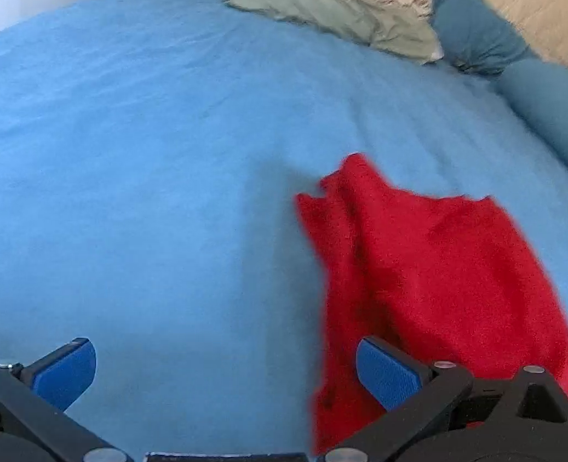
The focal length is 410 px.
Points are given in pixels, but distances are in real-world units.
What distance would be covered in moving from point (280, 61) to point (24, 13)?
658mm

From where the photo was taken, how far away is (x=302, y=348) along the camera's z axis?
0.23 meters

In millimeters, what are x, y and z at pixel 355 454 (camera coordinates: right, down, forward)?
(14, 38, 62)

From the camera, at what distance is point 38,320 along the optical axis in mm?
179

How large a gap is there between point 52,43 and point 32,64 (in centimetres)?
9.1

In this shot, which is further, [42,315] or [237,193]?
[237,193]

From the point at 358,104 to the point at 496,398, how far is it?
0.57m

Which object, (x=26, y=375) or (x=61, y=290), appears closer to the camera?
(x=26, y=375)

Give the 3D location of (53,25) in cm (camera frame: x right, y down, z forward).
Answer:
(-35.6, -34.1, 51.9)

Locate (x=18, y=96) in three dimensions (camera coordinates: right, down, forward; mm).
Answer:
(-265, -143, 335)

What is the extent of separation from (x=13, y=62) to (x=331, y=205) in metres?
0.41

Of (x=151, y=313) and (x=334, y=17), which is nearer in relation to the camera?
(x=151, y=313)

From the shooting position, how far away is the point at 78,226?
0.24 m

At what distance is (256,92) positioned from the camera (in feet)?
1.66

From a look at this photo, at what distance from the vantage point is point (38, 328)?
17.6cm

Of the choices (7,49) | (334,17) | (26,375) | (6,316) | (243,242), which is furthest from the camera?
(334,17)

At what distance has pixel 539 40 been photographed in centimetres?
135.7

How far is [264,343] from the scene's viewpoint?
8.66 inches

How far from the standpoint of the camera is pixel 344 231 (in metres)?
0.28

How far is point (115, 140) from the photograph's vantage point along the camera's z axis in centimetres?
32.7

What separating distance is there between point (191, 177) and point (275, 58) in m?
0.45

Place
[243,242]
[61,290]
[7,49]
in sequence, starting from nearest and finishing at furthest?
1. [61,290]
2. [243,242]
3. [7,49]

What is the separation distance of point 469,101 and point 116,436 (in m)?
1.00
